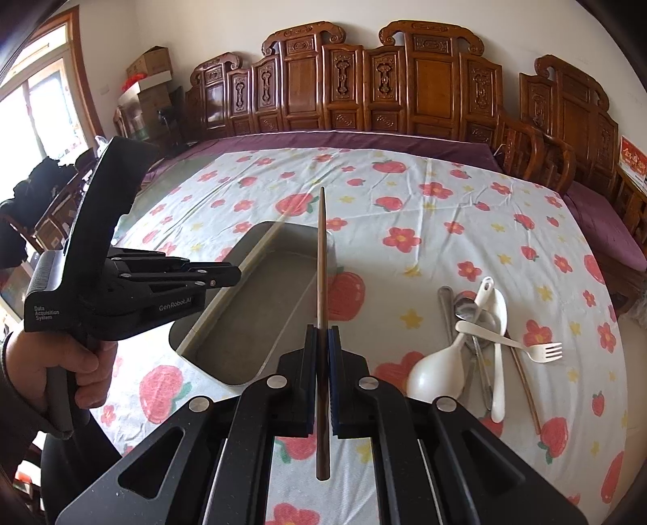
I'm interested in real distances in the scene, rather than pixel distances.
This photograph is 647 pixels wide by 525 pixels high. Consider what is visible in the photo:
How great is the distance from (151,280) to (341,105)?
1308 millimetres

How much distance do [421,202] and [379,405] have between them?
41.6cm

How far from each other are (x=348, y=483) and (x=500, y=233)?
412 millimetres

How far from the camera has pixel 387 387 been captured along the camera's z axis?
7.6cm

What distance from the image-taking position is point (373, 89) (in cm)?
96.8

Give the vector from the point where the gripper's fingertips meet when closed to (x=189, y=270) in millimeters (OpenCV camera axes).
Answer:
(-106, -38, 48)

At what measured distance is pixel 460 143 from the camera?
89.8 cm

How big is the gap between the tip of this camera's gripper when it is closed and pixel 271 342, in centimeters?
15.0

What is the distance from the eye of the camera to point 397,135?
39.35 inches

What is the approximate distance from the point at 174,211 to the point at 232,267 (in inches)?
17.75

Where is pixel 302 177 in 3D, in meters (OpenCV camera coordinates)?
(-0.043, -0.212, 0.528)

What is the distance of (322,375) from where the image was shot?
4.09 inches

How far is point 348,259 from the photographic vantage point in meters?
0.336

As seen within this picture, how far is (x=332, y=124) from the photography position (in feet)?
3.809

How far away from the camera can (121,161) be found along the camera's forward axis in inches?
3.23

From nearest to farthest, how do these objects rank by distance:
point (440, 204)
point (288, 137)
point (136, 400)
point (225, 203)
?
1. point (136, 400)
2. point (440, 204)
3. point (225, 203)
4. point (288, 137)

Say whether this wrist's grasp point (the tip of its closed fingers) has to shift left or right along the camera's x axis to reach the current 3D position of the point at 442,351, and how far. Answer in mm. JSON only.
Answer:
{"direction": "right", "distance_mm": 112}

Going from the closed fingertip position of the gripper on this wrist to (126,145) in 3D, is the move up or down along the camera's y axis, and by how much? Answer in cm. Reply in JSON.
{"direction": "up", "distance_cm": 9.8}

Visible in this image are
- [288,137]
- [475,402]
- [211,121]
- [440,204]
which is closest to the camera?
[475,402]

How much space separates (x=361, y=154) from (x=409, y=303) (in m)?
0.465

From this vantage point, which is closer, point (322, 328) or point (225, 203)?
point (322, 328)

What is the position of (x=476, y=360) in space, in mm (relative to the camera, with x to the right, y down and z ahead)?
(162, 92, 213)

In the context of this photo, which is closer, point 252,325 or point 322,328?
point 322,328

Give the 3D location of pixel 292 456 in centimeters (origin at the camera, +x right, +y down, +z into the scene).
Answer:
(-2.6, 16.5, 17.7)

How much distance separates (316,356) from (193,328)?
20.9cm

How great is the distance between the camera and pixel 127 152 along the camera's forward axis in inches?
3.26

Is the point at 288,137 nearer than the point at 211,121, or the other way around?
the point at 288,137
